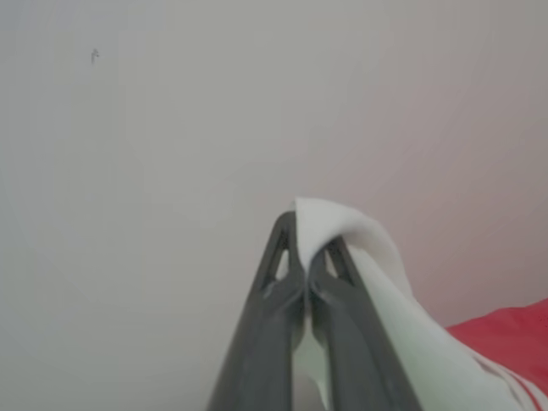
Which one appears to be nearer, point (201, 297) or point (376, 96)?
point (376, 96)

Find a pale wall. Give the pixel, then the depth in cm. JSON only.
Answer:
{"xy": [106, 79], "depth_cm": 26.4}

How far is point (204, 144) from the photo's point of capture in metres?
0.284

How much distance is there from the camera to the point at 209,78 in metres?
0.265

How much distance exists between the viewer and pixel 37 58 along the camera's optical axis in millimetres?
258

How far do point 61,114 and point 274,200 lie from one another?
15.2 centimetres

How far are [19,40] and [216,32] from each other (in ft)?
0.395

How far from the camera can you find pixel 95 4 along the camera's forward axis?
9.64 inches

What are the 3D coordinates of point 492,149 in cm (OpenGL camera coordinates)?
(16.2, 4.1, -29.3)

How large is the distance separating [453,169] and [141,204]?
9.05 inches

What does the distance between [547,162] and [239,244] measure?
250 mm

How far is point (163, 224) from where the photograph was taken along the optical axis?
1.018 ft

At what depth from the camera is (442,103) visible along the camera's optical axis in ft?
0.900

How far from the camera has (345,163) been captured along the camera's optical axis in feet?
0.956

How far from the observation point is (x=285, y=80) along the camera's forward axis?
10.48 inches

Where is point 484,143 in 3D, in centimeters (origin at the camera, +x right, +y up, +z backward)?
(15.4, 4.5, -29.0)
